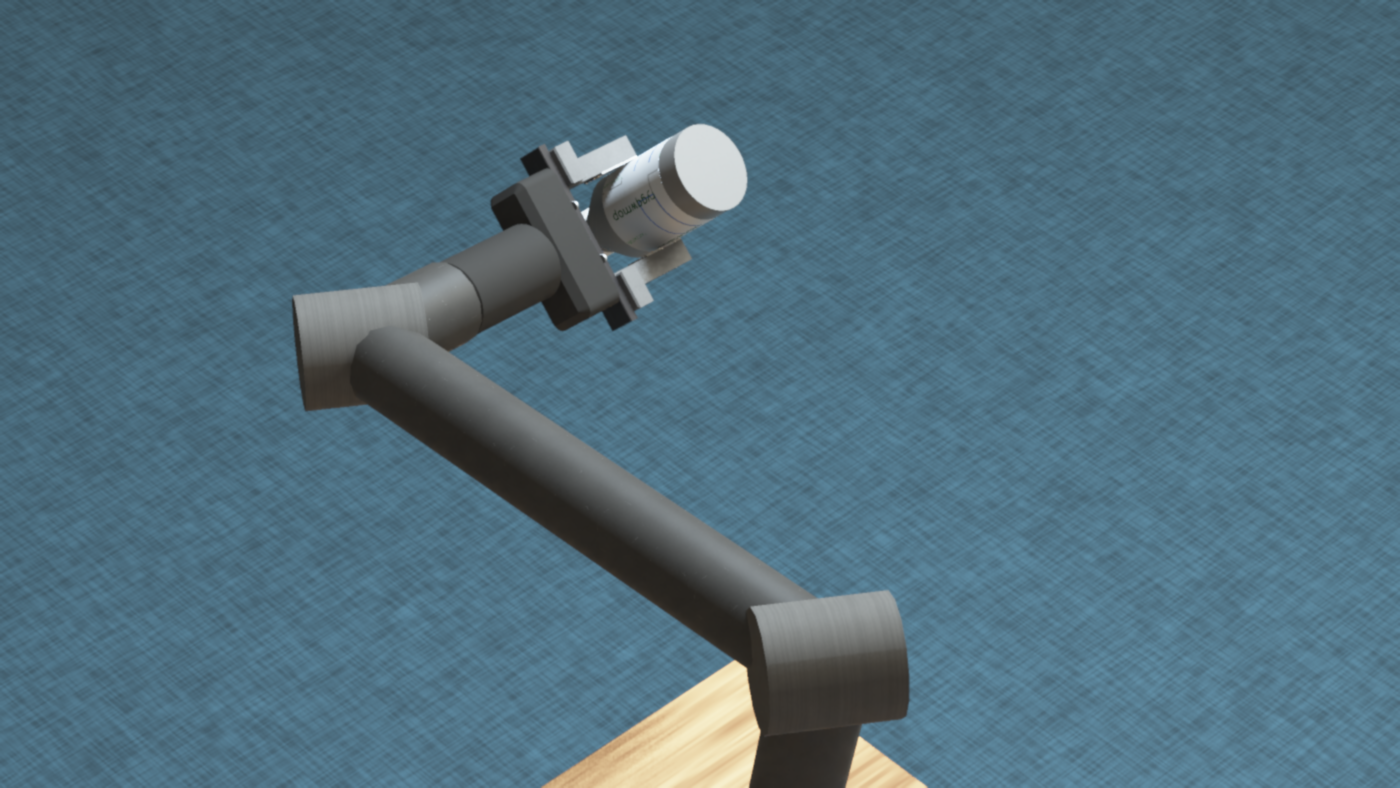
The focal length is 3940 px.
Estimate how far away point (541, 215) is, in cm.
220.6
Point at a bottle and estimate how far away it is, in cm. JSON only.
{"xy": [666, 192], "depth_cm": 223.5}
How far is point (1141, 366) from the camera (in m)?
3.675
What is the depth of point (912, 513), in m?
3.514
